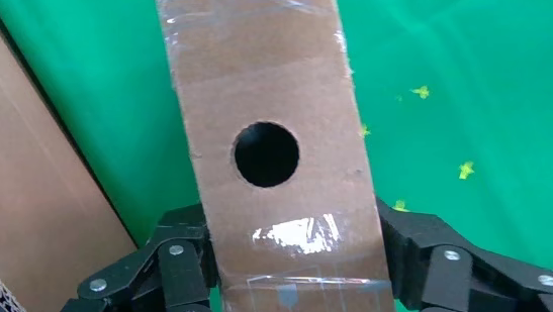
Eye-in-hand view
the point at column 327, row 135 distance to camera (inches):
5
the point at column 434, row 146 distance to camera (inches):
16
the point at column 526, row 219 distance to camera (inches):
16
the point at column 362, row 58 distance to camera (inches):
15
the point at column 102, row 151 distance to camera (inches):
13
